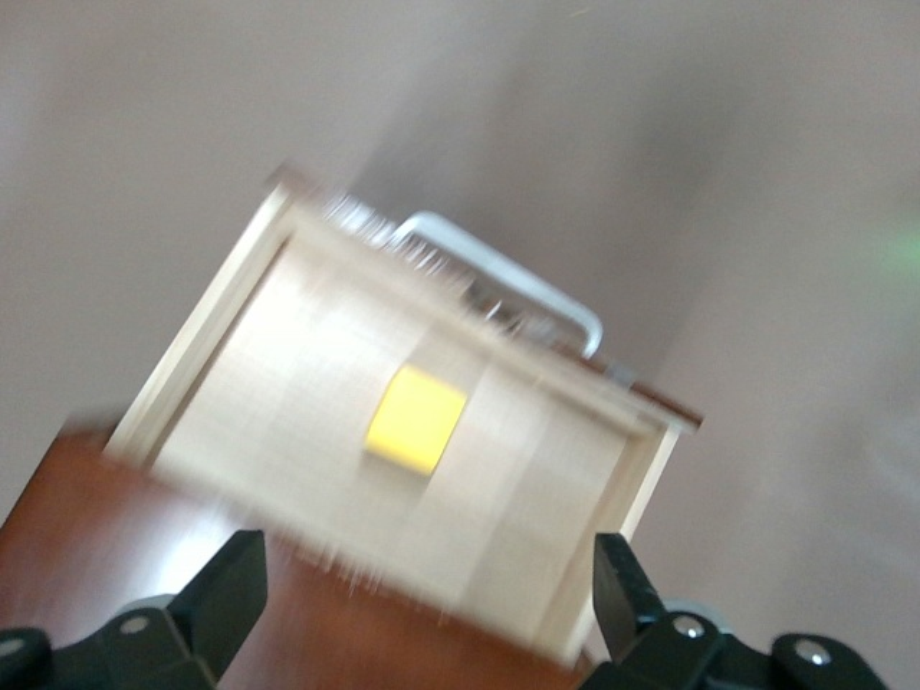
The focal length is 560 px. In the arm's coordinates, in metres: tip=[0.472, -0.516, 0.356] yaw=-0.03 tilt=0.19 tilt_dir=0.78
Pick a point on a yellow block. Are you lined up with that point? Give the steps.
Yellow block: at (413, 423)
Where the gripper would land: (409, 462)
Offset right in the picture ~ 0.002 m
Offset up in the picture ~ 0.026 m
Picture right, in the arm's axes = (cos(yaw), sin(yaw)) = (cos(-0.03), sin(-0.03)) = (1.000, -0.030)
Picture up, in the arm's axes = (-sin(yaw), cos(yaw)) = (0.030, 1.000)
Move = offset right * picture right + offset up * picture up = 0.002 * (1.000, -0.030) + 0.026 * (0.030, 1.000) = (0.003, 0.026) m
New position = tip + move = (0.472, -0.516) + (0.003, 0.026) = (0.475, -0.490) m
Length of the move = sqrt(0.003**2 + 0.026**2) = 0.026 m
Lined up (within 0.02 m)? 0.026 >= 0.02, so no
